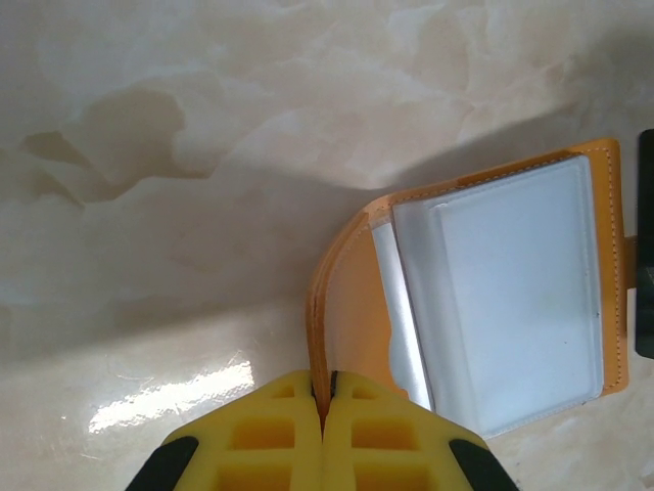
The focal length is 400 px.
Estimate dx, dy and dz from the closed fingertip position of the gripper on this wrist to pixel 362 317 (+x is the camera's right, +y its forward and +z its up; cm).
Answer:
(1.3, 3.7, 1.2)

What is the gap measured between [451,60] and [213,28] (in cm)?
7.8

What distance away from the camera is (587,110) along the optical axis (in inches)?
6.23

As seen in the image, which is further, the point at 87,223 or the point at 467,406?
the point at 467,406

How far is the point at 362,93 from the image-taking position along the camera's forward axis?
0.420ft

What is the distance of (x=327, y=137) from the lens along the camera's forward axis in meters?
0.127

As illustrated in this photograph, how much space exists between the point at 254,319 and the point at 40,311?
6.0 cm

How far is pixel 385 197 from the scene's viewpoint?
0.136 meters

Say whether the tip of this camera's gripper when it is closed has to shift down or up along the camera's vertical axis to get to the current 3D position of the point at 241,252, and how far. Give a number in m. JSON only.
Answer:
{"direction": "up", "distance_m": 0.033}

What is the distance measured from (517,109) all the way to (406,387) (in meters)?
0.109

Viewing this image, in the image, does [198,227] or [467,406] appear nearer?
[198,227]

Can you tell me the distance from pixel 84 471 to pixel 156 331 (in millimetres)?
48

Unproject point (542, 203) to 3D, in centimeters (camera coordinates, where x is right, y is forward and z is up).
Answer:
(7.6, 13.7, 1.6)

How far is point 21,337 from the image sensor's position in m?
0.110

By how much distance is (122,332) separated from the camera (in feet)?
0.387

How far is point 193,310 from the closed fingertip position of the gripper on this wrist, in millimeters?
52

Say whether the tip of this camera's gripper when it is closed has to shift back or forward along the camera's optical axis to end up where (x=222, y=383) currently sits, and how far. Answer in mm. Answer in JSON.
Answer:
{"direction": "forward", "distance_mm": 37}

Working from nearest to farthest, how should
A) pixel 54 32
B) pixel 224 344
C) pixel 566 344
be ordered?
pixel 54 32 → pixel 224 344 → pixel 566 344

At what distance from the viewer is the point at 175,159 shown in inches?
4.50

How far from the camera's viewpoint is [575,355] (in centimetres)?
15.1

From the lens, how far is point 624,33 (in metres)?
0.157

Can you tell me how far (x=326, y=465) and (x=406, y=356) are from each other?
0.089 metres

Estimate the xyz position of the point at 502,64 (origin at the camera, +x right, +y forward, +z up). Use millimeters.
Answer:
(65, 142, 66)

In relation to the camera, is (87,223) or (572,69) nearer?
(87,223)

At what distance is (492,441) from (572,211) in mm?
104

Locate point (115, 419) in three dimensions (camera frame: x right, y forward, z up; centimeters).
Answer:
(-6.2, 12.2, -5.2)

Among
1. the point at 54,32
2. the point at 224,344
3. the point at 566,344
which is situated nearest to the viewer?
the point at 54,32
